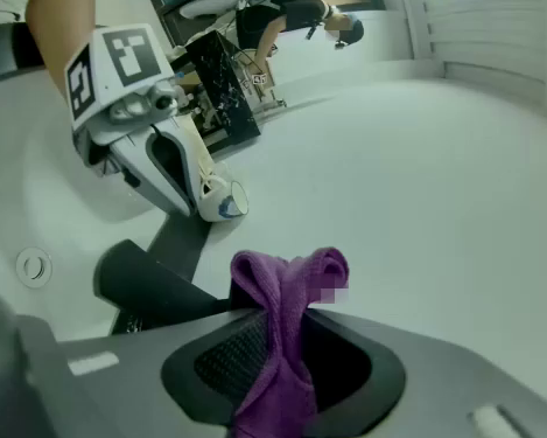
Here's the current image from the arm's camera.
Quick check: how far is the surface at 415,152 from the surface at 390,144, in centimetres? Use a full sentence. The vector from the surface at 415,152 to the surface at 390,144 has a length of 8.1 centimetres.
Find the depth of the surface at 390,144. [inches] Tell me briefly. The surface at 390,144 is at a depth of 15.8 inches.
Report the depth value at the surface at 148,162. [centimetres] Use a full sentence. Along the camera's viewing axis, the surface at 148,162 is 14.7 centimetres out.
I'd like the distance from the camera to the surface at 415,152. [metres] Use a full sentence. The estimated depth of the surface at 415,152 from the camera is 0.338 metres.
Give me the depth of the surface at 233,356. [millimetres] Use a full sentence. The surface at 233,356 lies at roughly 64 millimetres from the camera.
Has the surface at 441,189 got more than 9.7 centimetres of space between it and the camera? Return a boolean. True
